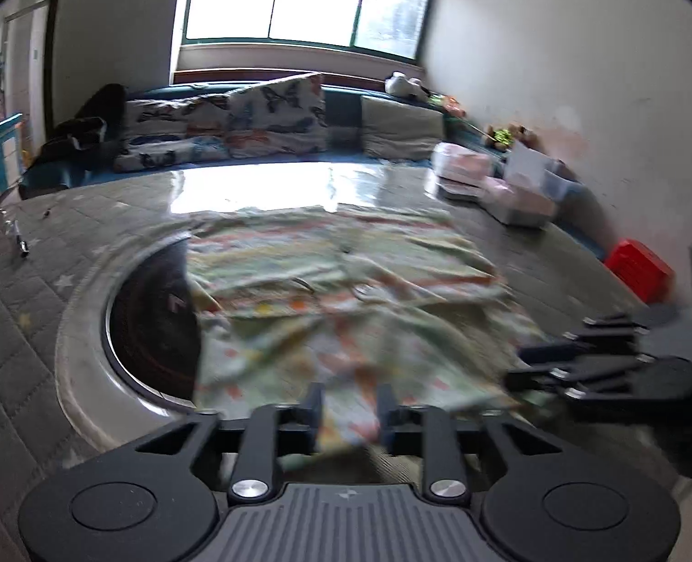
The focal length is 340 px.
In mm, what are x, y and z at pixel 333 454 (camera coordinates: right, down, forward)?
(-7, 94, 168)

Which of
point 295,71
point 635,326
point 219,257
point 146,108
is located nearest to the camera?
point 635,326

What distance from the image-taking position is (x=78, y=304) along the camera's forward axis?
23.8 centimetres

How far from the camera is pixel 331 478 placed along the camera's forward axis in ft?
0.519

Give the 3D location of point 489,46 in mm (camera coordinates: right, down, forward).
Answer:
(1057, -1795, 1945)

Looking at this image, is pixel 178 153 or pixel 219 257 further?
pixel 178 153

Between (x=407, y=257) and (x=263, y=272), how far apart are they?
0.503 feet

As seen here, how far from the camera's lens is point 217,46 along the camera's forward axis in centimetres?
196.0

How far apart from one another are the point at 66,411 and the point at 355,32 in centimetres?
316.7

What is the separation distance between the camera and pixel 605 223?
1463 millimetres

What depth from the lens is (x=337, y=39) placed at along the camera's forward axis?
2.382 m

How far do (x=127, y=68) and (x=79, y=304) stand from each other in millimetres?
1972

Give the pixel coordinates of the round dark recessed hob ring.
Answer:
(151, 326)

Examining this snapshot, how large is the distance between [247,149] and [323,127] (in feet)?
1.580

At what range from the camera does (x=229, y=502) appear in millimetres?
53

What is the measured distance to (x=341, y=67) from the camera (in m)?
2.413

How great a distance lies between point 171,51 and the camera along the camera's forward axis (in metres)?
1.444

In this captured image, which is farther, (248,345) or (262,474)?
(248,345)
